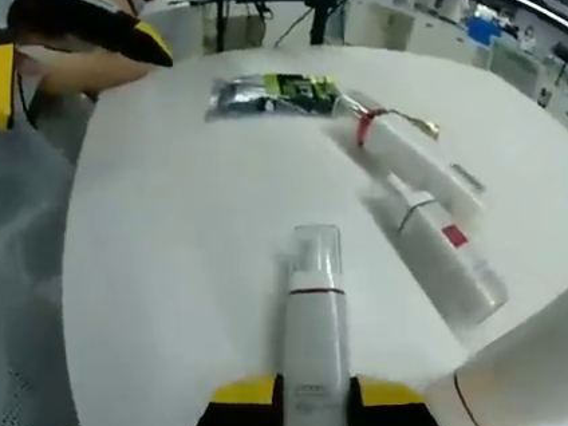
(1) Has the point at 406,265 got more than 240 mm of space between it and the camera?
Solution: nope
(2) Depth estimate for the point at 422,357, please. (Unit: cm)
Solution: 12.9 cm
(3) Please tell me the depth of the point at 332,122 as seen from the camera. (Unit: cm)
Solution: 29.0 cm
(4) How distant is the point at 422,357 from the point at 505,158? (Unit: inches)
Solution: 12.4 in
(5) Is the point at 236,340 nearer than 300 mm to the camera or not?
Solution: yep
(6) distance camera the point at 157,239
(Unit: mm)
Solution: 179 mm
